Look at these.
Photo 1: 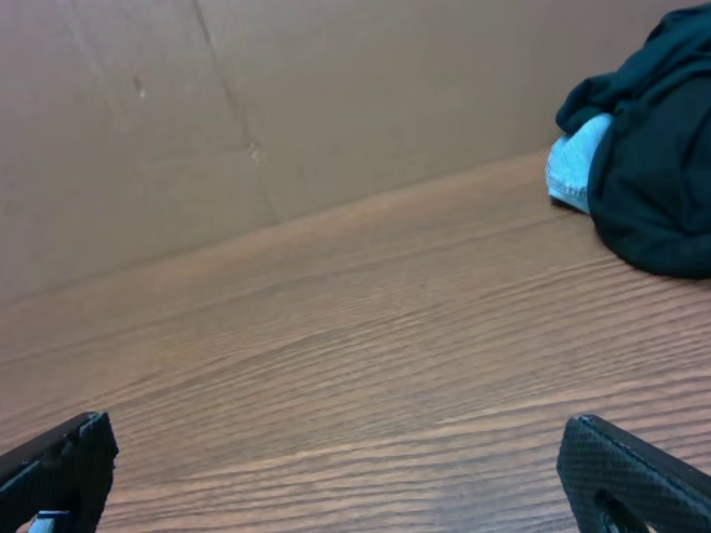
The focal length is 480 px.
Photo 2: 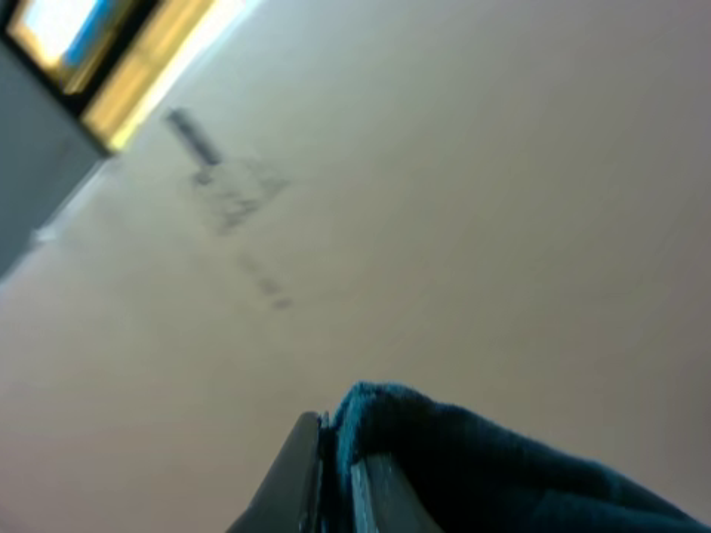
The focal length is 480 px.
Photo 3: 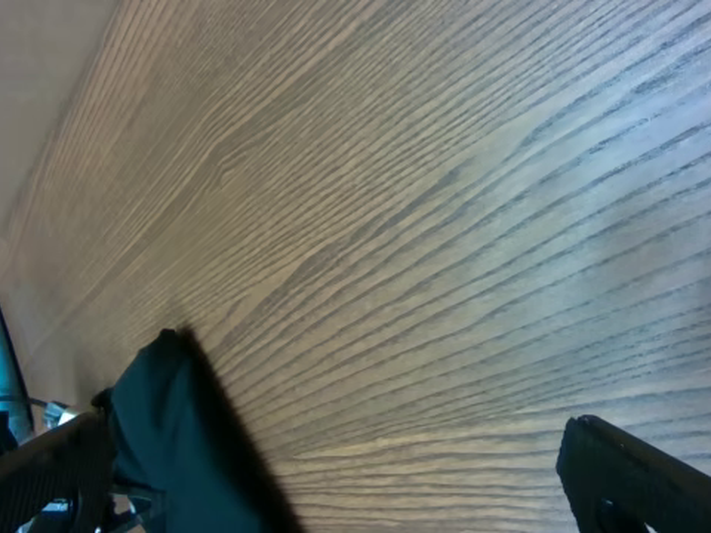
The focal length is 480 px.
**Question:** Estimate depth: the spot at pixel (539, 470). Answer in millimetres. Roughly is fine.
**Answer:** 238

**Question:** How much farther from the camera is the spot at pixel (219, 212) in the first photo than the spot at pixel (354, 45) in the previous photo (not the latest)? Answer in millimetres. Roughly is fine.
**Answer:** 234

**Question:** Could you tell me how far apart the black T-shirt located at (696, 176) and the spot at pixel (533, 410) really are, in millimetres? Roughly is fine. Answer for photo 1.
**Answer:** 206

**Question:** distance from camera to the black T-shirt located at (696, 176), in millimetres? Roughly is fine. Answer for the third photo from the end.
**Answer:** 344

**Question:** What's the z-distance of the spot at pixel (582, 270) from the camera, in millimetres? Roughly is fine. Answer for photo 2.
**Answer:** 409

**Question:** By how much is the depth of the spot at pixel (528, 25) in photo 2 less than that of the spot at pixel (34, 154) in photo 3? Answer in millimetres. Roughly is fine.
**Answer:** 148

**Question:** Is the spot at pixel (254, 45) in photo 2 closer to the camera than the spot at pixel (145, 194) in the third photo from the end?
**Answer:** Yes

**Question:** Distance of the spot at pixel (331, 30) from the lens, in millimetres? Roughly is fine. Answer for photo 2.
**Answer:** 401

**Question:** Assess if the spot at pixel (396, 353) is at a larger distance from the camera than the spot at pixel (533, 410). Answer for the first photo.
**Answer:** Yes

